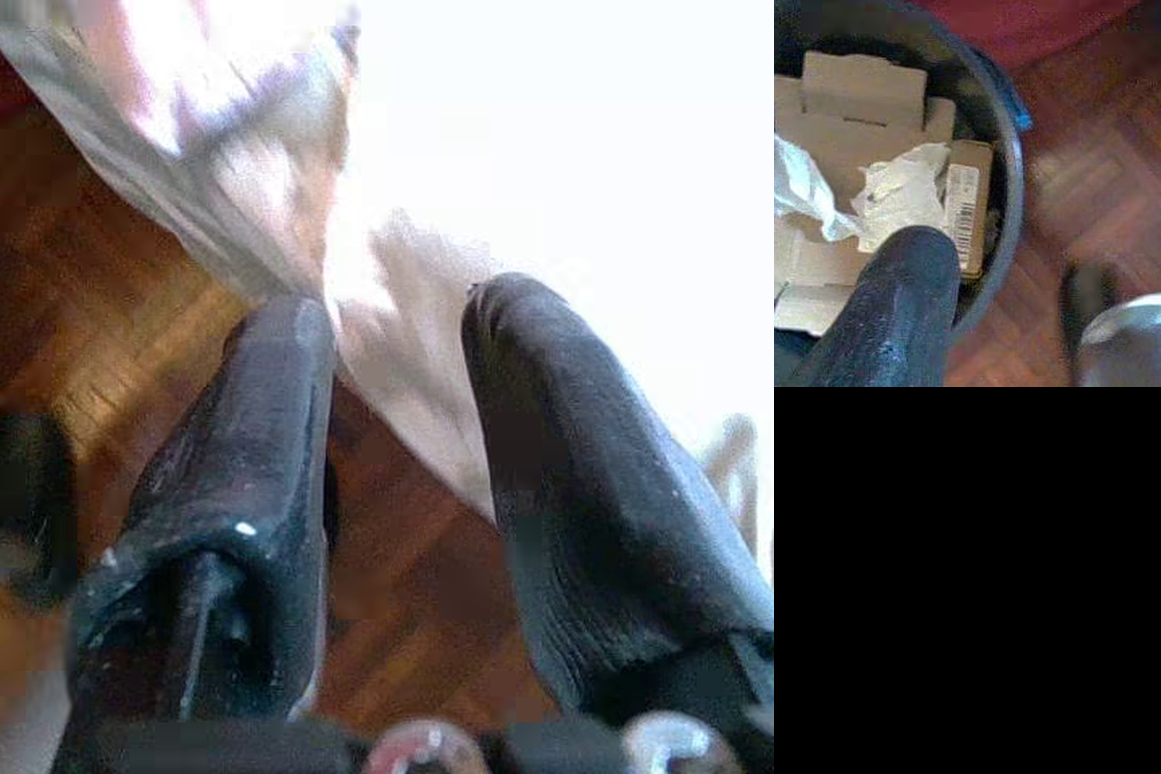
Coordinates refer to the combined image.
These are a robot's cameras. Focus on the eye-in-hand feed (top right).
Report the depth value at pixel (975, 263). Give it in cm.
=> It's about 49.4 centimetres away.
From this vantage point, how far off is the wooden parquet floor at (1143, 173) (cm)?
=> Its depth is about 63.0 centimetres.
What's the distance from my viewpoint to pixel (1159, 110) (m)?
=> The depth is 0.630 metres.
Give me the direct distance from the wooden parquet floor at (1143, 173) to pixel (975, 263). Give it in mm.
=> They're about 260 millimetres apart.
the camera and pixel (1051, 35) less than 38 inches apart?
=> yes
